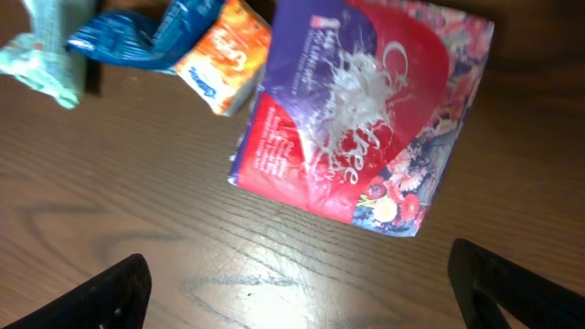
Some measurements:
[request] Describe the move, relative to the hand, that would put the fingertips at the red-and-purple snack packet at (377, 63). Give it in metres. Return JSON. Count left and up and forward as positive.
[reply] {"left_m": -0.046, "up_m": 0.054, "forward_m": 0.093}
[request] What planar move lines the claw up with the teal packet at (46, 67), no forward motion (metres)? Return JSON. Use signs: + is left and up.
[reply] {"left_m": 0.197, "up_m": 0.043}
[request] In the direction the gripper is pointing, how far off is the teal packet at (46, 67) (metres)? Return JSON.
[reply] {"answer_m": 0.174}
